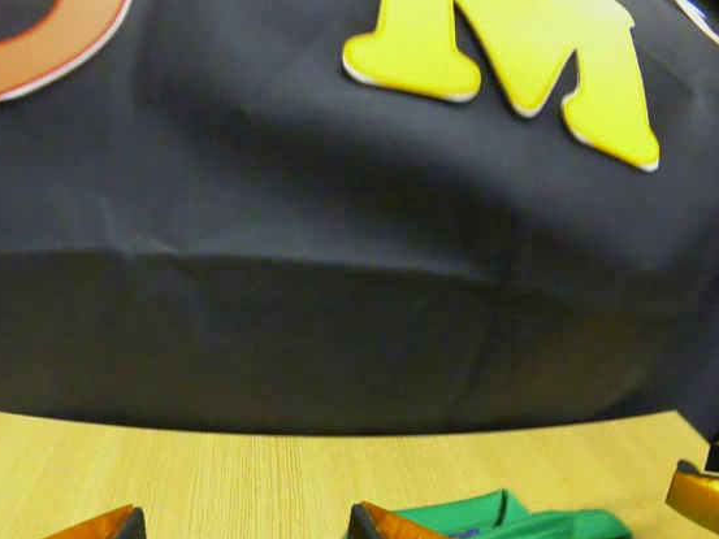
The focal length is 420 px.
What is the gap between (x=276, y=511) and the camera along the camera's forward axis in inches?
9.56

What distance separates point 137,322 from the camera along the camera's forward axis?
28.3cm

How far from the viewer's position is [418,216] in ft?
1.039

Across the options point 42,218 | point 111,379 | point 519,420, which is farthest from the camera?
point 519,420

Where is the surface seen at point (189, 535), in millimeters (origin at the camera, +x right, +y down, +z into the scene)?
(-103, 194, 200)

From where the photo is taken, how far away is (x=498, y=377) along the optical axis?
0.392 metres

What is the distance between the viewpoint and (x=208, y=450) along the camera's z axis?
0.957 ft

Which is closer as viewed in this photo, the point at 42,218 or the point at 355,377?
the point at 42,218

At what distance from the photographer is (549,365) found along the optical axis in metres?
0.411

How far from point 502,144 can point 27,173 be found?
36.3 cm

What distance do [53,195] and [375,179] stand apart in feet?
0.764

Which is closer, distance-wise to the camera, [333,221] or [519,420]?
[333,221]

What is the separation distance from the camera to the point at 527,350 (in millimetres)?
391

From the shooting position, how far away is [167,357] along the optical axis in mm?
298

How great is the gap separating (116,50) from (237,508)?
391mm

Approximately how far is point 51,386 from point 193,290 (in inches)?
6.72

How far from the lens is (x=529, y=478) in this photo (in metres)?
0.326

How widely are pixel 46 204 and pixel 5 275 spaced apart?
0.248 feet

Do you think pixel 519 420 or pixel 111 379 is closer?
pixel 111 379

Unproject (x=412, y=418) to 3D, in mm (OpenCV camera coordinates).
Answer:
(57, 161, 381)

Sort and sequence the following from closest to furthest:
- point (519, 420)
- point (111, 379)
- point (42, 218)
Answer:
1. point (42, 218)
2. point (111, 379)
3. point (519, 420)

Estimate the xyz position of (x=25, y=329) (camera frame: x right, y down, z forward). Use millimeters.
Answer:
(-267, 42, 254)

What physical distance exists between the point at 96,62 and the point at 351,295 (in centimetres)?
28.1
